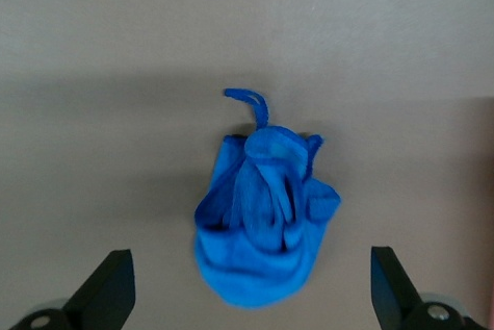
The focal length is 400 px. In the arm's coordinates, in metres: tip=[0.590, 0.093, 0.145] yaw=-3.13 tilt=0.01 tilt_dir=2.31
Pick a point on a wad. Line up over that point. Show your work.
Wad: at (260, 223)
Where the gripper would land: (259, 182)
Offset right in the picture ~ 0.001 m
Offset up in the picture ~ -0.028 m
Picture right, in the arm's axes = (cos(yaw), sin(yaw)) = (cos(-3.13), sin(-3.13)) = (-1.000, -0.012)
Picture up, in the arm's axes = (-sin(yaw), cos(yaw)) = (0.012, -1.000)
Move = offset right * picture right + offset up * picture up = 0.001 * (-1.000, -0.012) + (-0.028) * (0.012, -1.000) = (-0.001, 0.028) m
Target = tip + move = (0.590, 0.093) + (-0.001, 0.028) = (0.589, 0.121) m
Length of the move = sqrt((-0.001)**2 + 0.028**2) = 0.028 m
Lined up before moving (within 0.02 m)? 0.028 >= 0.02, so no
